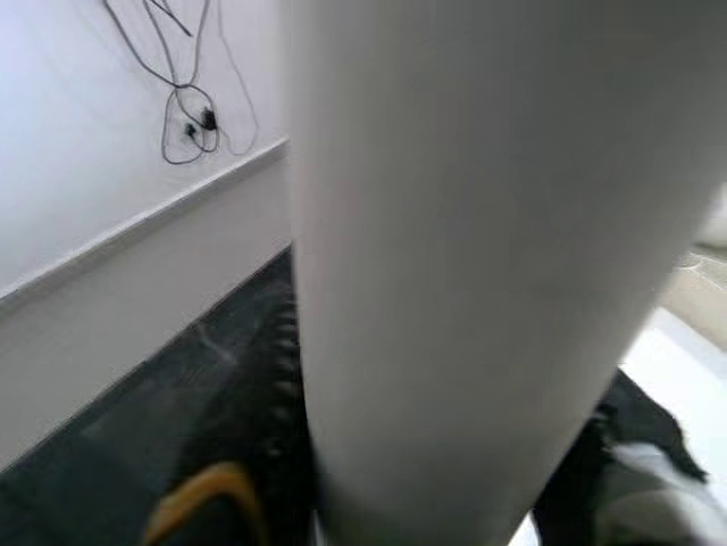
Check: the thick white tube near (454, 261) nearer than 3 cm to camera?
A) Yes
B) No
B) No
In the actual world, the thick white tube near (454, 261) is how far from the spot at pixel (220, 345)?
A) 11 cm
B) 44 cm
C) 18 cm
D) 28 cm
D) 28 cm
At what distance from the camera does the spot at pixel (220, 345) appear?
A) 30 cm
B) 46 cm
A) 30 cm
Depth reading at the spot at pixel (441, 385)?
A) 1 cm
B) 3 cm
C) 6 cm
C) 6 cm
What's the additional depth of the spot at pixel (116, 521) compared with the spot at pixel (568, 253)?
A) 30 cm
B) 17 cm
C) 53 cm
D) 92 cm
B) 17 cm
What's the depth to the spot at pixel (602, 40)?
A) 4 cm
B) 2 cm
A) 4 cm
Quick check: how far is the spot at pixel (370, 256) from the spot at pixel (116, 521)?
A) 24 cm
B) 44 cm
A) 24 cm
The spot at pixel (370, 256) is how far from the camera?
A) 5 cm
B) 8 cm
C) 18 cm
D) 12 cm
A) 5 cm
